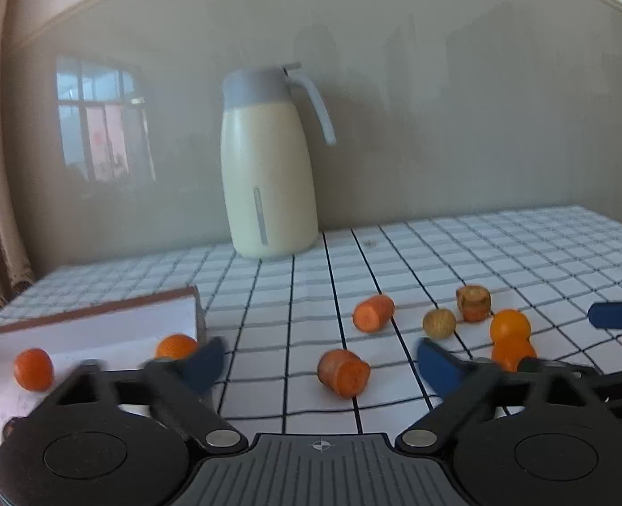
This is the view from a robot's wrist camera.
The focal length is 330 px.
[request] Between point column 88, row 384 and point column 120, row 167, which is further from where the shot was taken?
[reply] point column 120, row 167
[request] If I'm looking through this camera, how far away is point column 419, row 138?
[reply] 53.0 cm
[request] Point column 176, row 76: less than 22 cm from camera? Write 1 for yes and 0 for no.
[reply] 0
